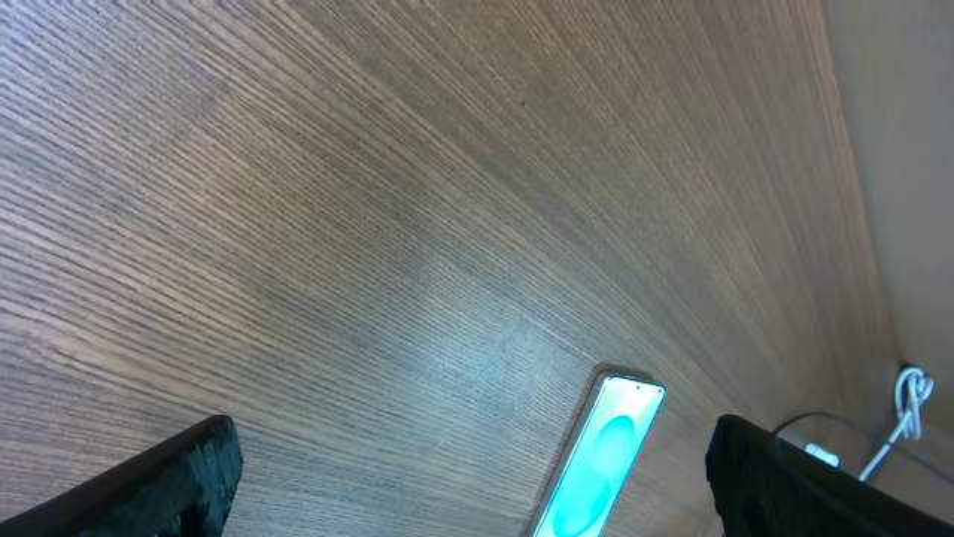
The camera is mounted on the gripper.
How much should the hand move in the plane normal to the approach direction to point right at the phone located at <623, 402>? 9.4 cm to the right; 14.0 cm down.
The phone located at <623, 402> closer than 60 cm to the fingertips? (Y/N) Y.
